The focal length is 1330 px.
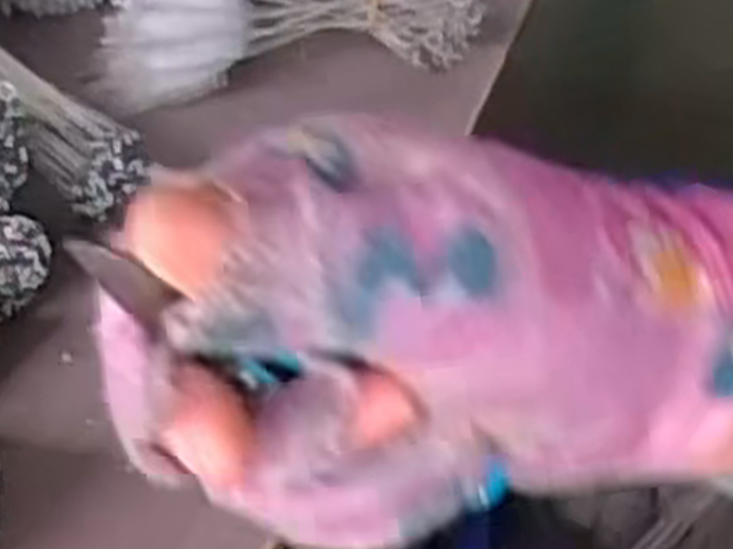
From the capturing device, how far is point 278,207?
215mm

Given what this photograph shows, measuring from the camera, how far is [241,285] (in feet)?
0.672

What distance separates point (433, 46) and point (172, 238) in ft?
1.940

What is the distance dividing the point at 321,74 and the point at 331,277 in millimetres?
564

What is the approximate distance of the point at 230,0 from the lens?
0.722 meters

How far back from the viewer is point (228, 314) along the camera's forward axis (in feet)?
0.678

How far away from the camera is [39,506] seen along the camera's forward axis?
45.7 centimetres

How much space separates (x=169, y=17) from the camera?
698mm

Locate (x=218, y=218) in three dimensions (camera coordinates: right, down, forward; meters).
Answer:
(-0.024, -0.009, 0.211)

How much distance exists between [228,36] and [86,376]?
25.8cm

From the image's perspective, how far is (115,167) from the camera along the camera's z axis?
0.603m

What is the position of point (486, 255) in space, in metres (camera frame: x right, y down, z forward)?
(0.019, -0.003, 0.222)

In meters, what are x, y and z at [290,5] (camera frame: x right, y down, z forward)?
(-0.043, -0.144, 0.741)

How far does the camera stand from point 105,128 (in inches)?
23.95

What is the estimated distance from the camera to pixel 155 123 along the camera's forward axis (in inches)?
28.37
